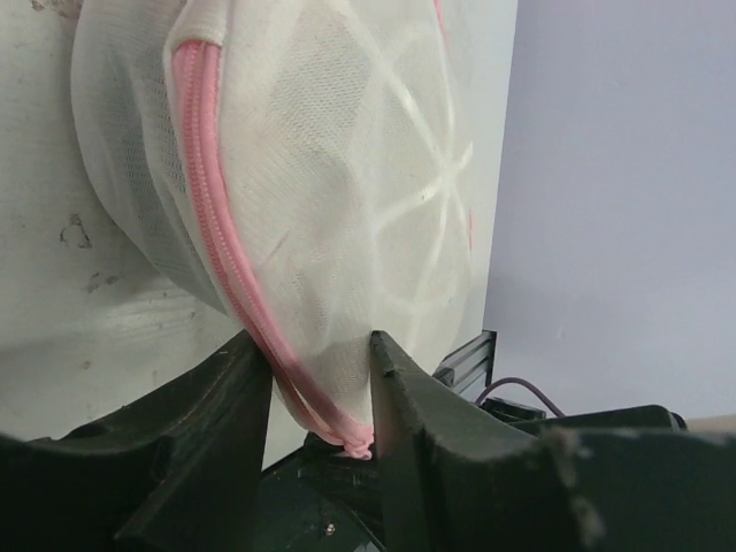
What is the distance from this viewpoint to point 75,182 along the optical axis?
0.573 feet

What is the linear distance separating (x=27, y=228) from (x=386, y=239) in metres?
0.122

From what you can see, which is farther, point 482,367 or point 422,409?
point 482,367

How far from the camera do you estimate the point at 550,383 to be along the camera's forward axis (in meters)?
0.756

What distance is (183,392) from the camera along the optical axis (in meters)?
0.090

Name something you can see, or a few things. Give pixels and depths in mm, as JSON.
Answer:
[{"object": "pink zipper", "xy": [215, 230], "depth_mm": 105}]

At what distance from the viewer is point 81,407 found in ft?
0.614

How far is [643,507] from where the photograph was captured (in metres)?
0.031

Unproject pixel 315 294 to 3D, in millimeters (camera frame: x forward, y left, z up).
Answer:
(132, 14, -5)

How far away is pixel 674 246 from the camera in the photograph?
0.671m

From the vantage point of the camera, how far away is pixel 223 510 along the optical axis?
0.091 m

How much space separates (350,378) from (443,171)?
0.087 metres

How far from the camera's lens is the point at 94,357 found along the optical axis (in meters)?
0.190

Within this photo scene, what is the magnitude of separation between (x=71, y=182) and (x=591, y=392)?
28.70 inches

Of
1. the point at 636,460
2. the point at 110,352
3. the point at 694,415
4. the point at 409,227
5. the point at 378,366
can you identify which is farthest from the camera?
the point at 694,415

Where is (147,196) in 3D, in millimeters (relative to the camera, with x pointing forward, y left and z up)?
(141, 64, 23)

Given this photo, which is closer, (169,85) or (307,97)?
(169,85)

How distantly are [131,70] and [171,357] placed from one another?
0.463 feet
